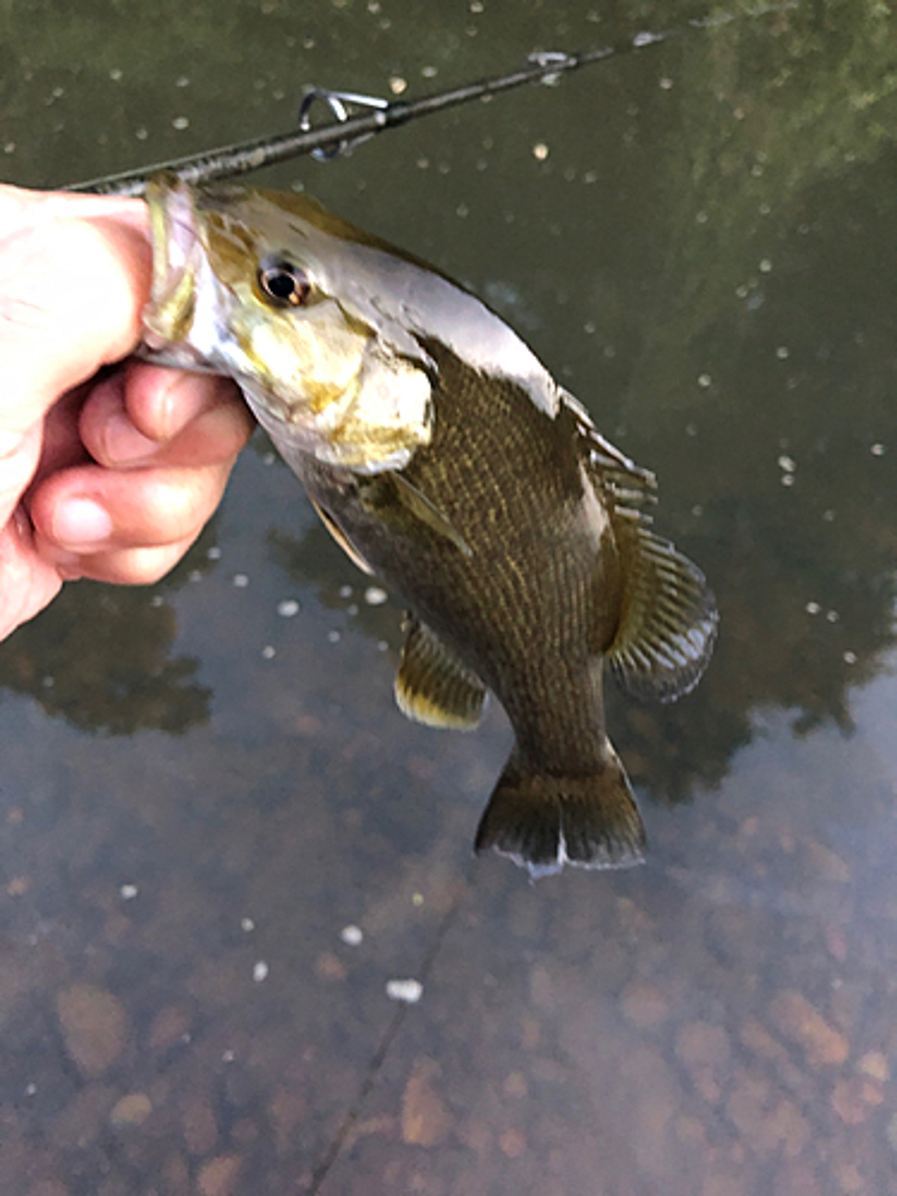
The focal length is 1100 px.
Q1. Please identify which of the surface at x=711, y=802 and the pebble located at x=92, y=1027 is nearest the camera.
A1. pebble located at x=92, y=1027

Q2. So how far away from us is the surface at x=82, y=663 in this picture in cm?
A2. 74.9

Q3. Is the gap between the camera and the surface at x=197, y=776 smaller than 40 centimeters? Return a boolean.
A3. false

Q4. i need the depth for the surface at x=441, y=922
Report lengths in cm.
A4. 65.6

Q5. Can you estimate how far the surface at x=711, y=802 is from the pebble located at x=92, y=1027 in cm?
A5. 39.3

